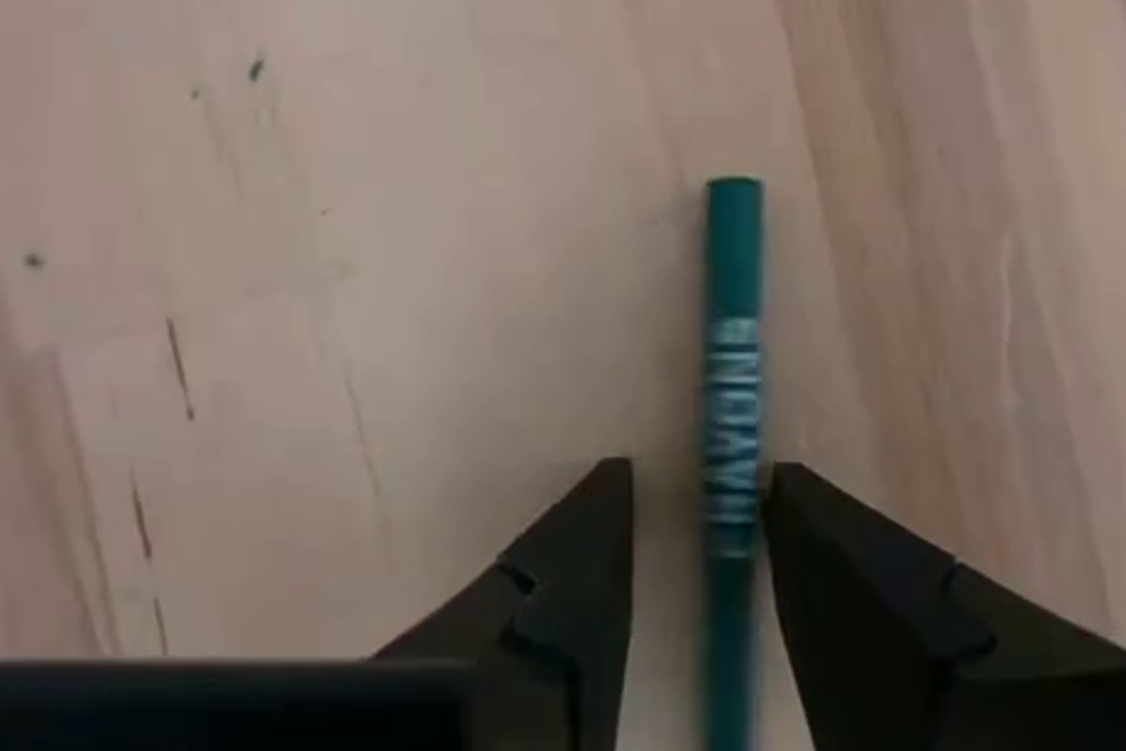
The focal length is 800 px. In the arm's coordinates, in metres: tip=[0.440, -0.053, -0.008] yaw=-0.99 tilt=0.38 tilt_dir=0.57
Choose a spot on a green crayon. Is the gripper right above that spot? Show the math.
Green crayon: pixel (728, 402)
Spot straight below the gripper: (707, 492)
Gap right in the picture ≈ 0.002 m
Gap up in the picture ≈ 0.013 m
Picture right, in the arm's axes = (cos(yaw), sin(yaw)) = (cos(-0.99), sin(-0.99)) = (0.549, -0.836)
Picture up, in the arm's axes = (-sin(yaw), cos(yaw)) = (0.836, 0.549)
Move = gap right * picture right + gap up * picture up = 0.002 * (0.549, -0.836) + 0.013 * (0.836, 0.549) = (0.012, 0.005) m
Target = tip + move = (0.440, -0.053) + (0.012, 0.005) = (0.452, -0.048) m
Length of the move = sqrt(0.012^2 + 0.005^2) = 0.013 m
Lined up (within 0.02 m)? 0.013 < 0.02, so yes
